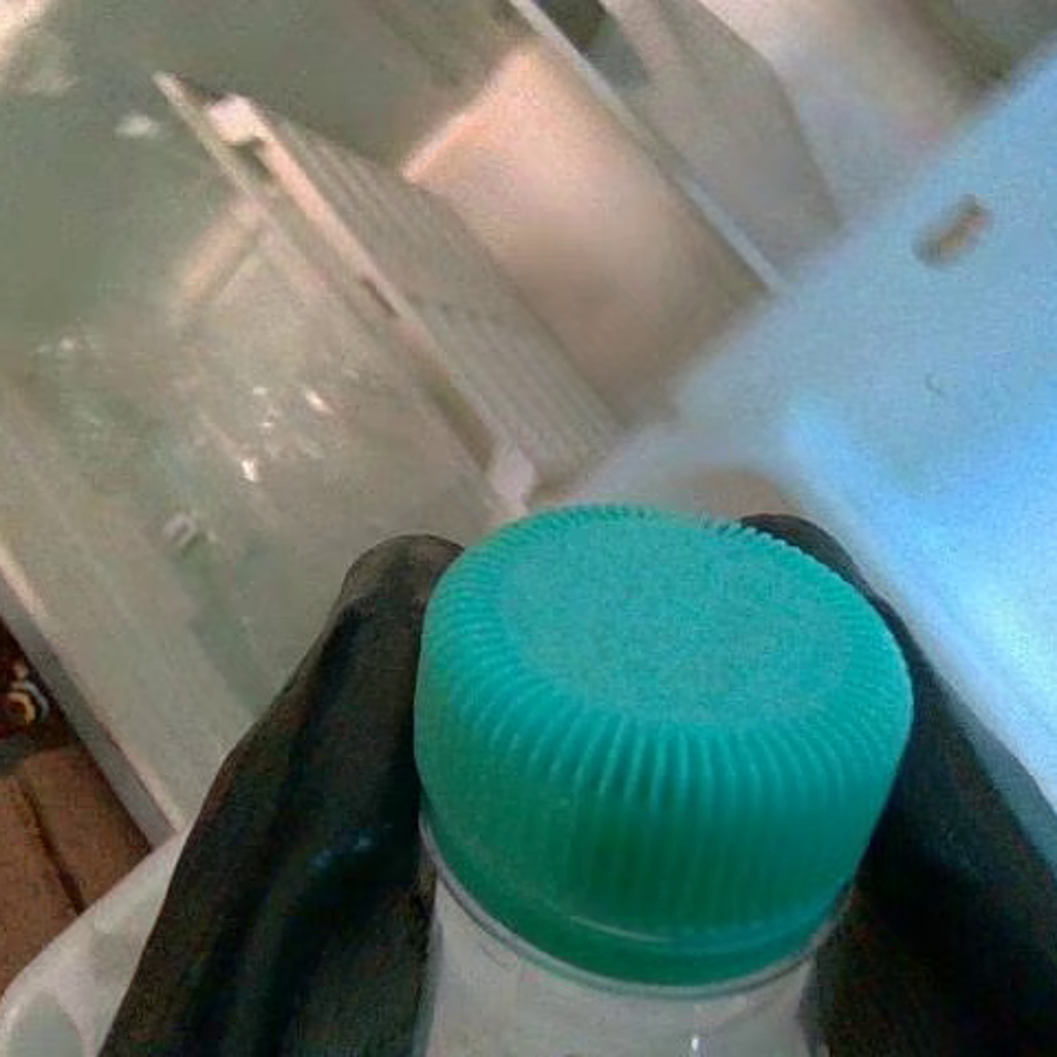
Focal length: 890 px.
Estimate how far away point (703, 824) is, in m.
0.05
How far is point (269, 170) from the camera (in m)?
0.51
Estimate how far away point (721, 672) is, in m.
0.06
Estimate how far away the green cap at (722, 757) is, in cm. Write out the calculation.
Physical span: about 3.2 cm
Endpoints: (417, 712), (891, 783)
Span in the image = sqrt((891 - 417)^2 + (783 - 712)^2) = 479 px
Depth = focal length * physical span / span in the image = 890 * 3.2 / 479 = 5.9 cm
